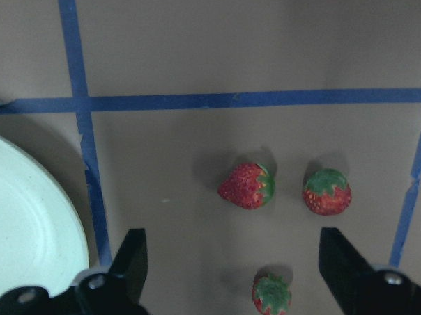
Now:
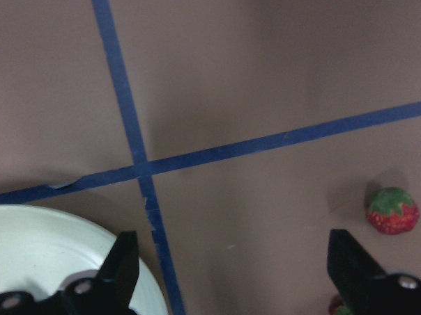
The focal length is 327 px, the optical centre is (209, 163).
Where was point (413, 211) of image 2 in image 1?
[345, 195]
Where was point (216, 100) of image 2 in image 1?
[168, 45]
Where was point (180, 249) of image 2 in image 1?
[112, 193]
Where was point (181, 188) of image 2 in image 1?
[120, 131]
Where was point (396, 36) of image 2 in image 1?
[364, 13]
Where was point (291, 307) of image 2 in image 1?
[215, 270]
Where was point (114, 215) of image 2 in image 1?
[47, 146]
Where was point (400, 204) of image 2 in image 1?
[333, 186]
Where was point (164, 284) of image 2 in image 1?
[91, 226]
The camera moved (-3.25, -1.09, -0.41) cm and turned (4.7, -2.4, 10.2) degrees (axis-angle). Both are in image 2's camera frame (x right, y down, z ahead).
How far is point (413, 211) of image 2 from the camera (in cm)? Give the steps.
Match in image 1: (345, 195)
Lens distortion: small
Corrected for the turn = (345, 195) rotated by (-4.7, 2.4, -10.2) degrees = (369, 196)
Parallax in x = 369 - 413 = -44 px
Pixels from centre = 369 - 209 = 160 px
Depth = (focal length * move right - pixels from centre * move ahead) / parallax = (327 * (-3.25) - 160 * (-0.41)) / (-44) = (-1062.75 - (-65.6)) / (-44) = -997.15 / (-44) = 22.7 cm
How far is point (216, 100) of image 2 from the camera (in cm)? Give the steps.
Match in image 1: (168, 45)
Lens distortion: small
Corrected for the turn = (168, 45) rotated by (-4.7, 2.4, -10.2) degrees = (165, 82)
Parallax in x = 165 - 216 = -51 px
Pixels from centre = 165 - 209 = -44 px
Depth = (focal length * move right - pixels from centre * move ahead) / parallax = (327 * (-3.25) - (-44) * (-0.41)) / (-51) = (-1062.75 - 18.04) / (-51) = -1080.79 / (-51) = 21.2 cm
